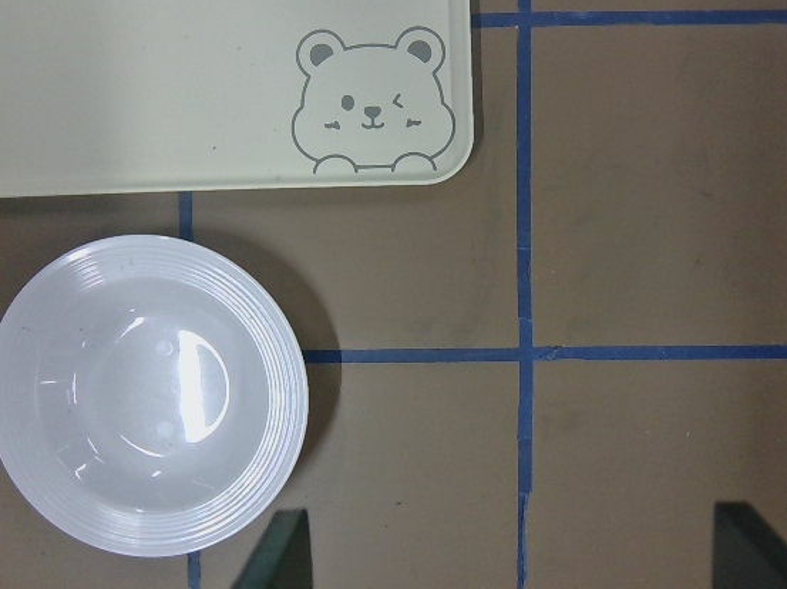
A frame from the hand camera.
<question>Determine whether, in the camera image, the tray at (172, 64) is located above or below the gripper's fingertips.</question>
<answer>above</answer>
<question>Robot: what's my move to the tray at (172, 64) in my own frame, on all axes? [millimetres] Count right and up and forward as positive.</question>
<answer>[-217, 184, 327]</answer>
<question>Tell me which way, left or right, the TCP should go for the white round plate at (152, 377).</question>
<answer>left</answer>
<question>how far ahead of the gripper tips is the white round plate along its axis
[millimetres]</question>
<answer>317</answer>
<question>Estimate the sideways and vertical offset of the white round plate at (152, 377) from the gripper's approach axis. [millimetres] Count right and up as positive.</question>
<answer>[-236, -41]</answer>
